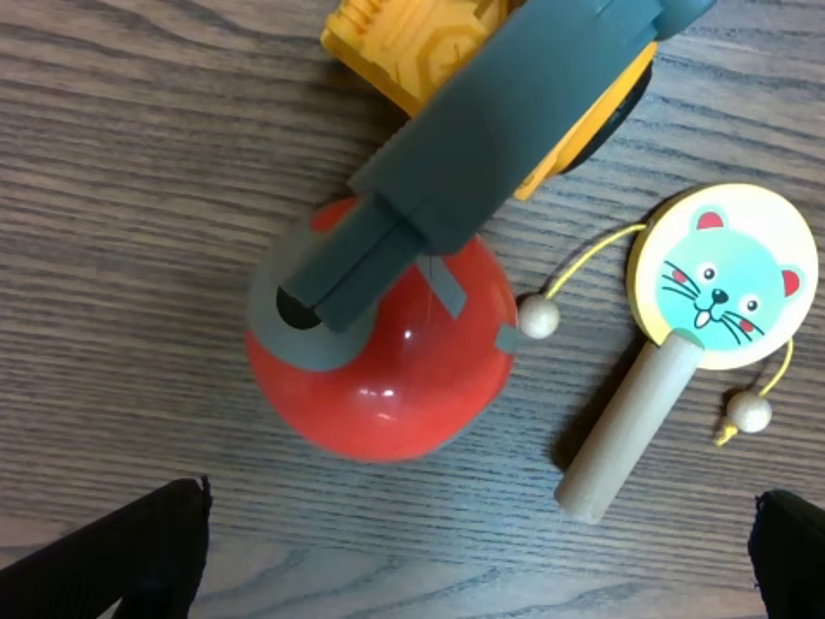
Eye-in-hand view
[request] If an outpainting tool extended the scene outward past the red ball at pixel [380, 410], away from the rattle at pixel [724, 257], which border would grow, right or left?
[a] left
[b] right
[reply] a
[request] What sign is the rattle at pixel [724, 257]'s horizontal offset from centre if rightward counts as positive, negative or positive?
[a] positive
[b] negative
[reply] a
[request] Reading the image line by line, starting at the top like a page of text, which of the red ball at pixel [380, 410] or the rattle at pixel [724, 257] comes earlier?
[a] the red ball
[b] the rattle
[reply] b
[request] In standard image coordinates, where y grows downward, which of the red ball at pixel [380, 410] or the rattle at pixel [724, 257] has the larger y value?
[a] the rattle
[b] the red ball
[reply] b
